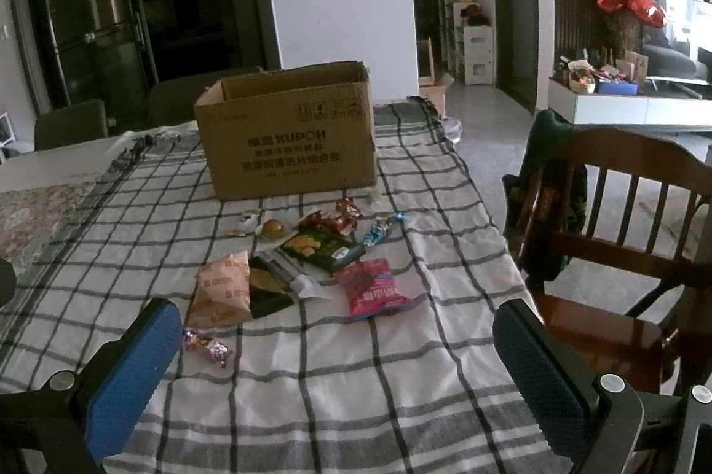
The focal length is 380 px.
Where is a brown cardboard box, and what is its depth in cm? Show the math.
Position in the image: (282, 132)
Edges: (201, 141), (372, 122)
Apparent span = √((372 - 201)² + (141 - 122)²) = 172 px
True span ≈ 23.2 cm
Depth = focal length · true span / apparent span = 380 · 23.2 / 172 = 51.3 cm
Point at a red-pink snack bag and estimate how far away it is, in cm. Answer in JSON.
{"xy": [367, 281], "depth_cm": 34.3}
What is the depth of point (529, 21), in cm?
268.9
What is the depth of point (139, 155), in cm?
77.1
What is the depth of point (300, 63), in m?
1.61
